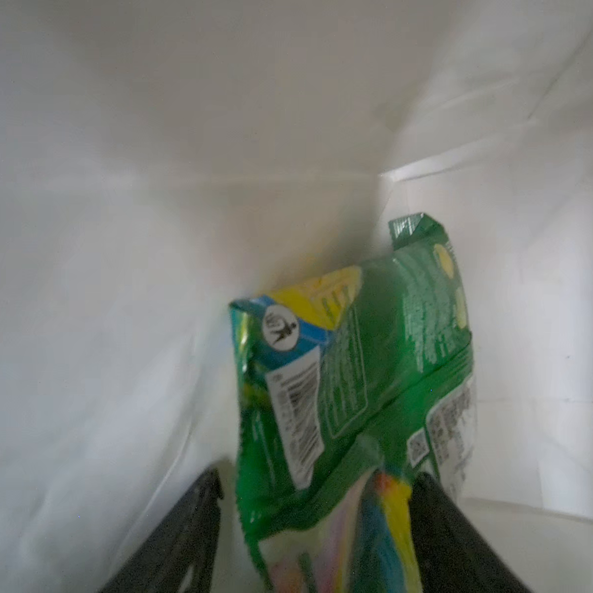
- gripper approach distance the green packet at x=353, y=347 (cm): 3.0
- wrist-cam vertical offset from the tool axis to the green packet at x=353, y=347 (cm): 2.4 up
- the green packet at x=353, y=347 lateral displacement relative to the gripper (cm): 1.0 right
